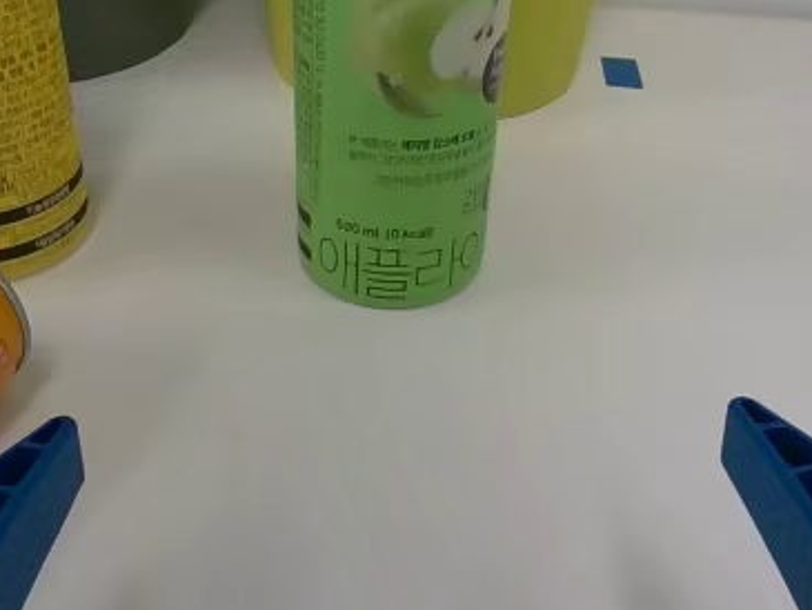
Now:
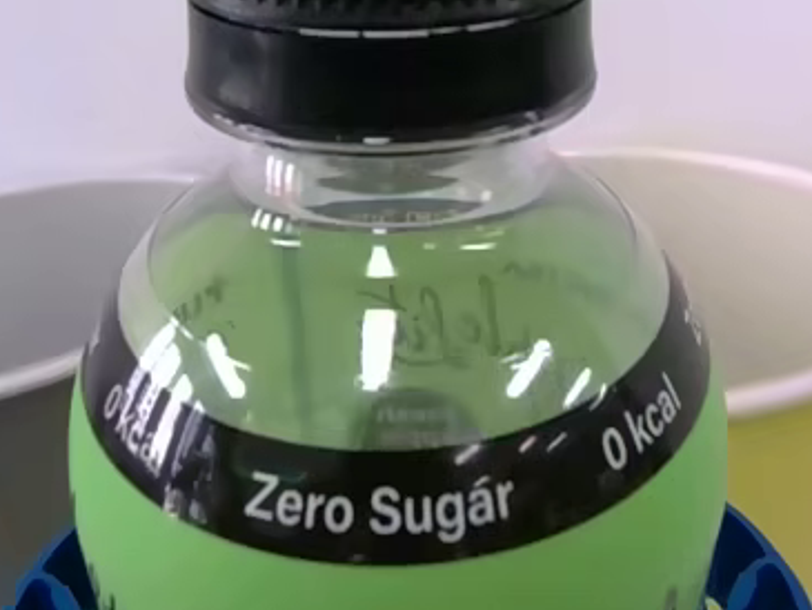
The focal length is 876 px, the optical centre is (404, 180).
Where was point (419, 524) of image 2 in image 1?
moved
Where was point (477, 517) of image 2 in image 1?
moved
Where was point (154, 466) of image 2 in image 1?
moved
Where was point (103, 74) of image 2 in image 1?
out of view
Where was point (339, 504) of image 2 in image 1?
moved
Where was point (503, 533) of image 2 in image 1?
moved
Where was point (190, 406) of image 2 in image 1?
moved
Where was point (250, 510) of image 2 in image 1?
moved
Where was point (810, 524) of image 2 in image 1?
out of view
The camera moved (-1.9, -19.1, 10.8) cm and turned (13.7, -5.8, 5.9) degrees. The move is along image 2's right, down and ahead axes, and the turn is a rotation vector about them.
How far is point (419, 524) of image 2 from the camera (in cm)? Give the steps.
Same point in image 1: it moved, so can't triangulate
Depth by eye ≈ 7.2 cm
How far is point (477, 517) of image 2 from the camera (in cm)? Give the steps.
Same point in image 1: it moved, so can't triangulate
Depth by eye ≈ 7.2 cm
